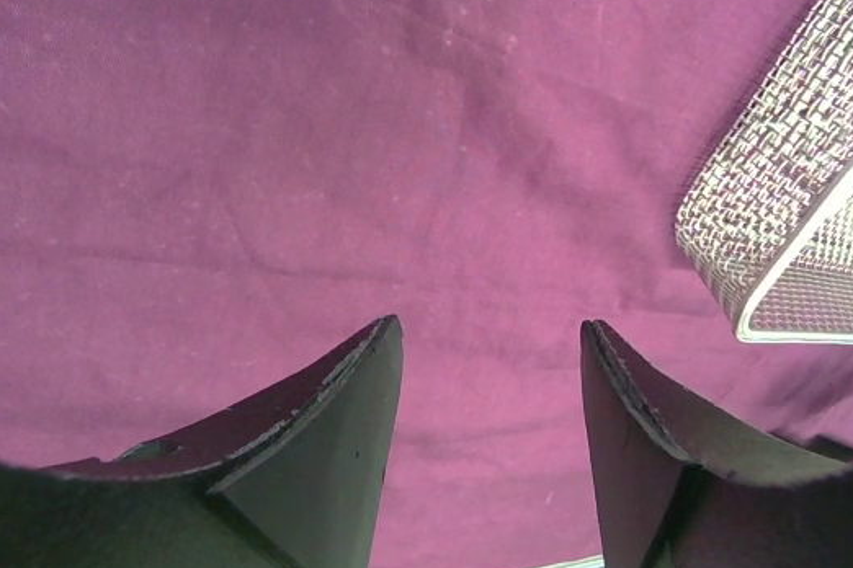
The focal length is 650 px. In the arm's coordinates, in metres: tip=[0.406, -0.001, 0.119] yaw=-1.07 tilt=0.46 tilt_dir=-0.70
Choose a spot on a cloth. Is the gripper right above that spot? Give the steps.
Cloth: pixel (316, 95)
Going straight down, the gripper lands at: (379, 127)
Gap right in the image ~ -0.019 m
Gap up in the image ~ 0.016 m
Image right, in the arm's axes = (cos(yaw), sin(yaw)) = (cos(-1.07), sin(-1.07)) = (0.480, -0.877)
Image up, in the arm's axes = (-sin(yaw), cos(yaw)) = (0.877, 0.480)
Move = gap right * image right + gap up * image up = -0.019 * (0.480, -0.877) + 0.016 * (0.877, 0.480) = (0.005, 0.024) m
Goal = tip + move = (0.406, -0.001) + (0.005, 0.024) = (0.411, 0.023) m
Length of the move = sqrt(0.005**2 + 0.024**2) = 0.025 m
Lined up (within 0.02 m)? 0.025 >= 0.02, so no
